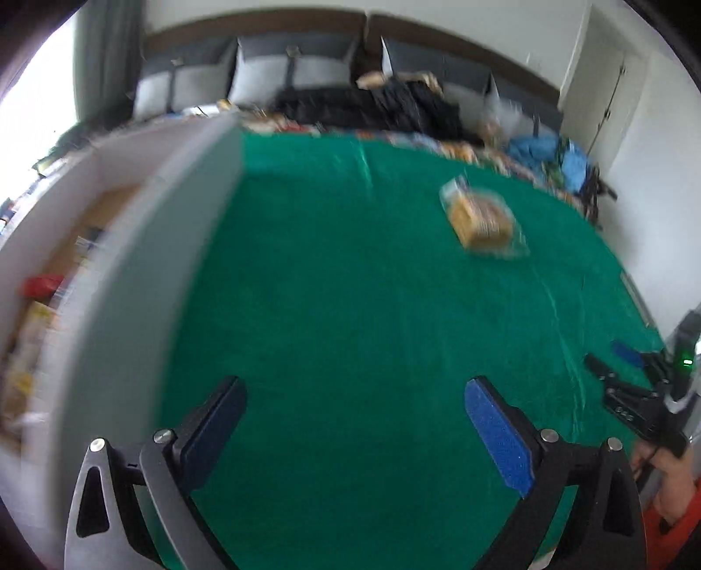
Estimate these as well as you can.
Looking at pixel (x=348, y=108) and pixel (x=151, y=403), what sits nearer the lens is pixel (x=151, y=403).
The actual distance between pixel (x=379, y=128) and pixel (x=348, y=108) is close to 143mm.
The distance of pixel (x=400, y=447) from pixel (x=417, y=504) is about 46mm.
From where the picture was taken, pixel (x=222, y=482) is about 135mm away.
